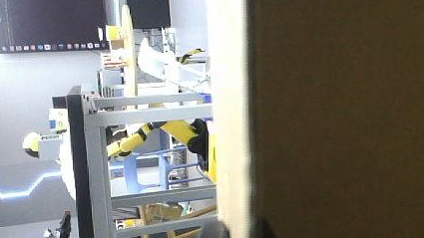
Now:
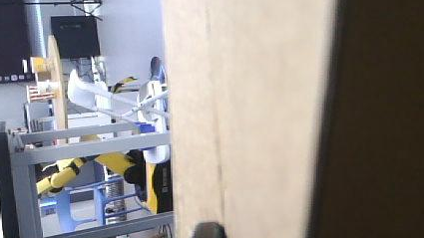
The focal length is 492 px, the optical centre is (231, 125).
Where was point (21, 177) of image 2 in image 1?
[93, 138]
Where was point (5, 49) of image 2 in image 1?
[82, 17]
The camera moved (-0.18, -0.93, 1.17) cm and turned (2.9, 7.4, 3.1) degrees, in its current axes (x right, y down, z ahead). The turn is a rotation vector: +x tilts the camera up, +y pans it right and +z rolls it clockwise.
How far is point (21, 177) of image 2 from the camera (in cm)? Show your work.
In image 1: (93, 138)
Lens distortion: small
Corrected for the turn = (93, 138) rotated by (-2.9, -7.4, -3.1) degrees = (23, 174)
Disparity in y = 174 - 177 = -3 px, too small to triangulate
Depth ~ 162.7 cm
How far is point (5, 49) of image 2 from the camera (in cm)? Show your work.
In image 1: (82, 17)
Lens distortion: small
Corrected for the turn = (82, 17) rotated by (-2.9, -7.4, -3.1) degrees = (6, 48)
Disparity in x = 6 - 5 = 1 px, too small to triangulate
Depth ~ 478.8 cm
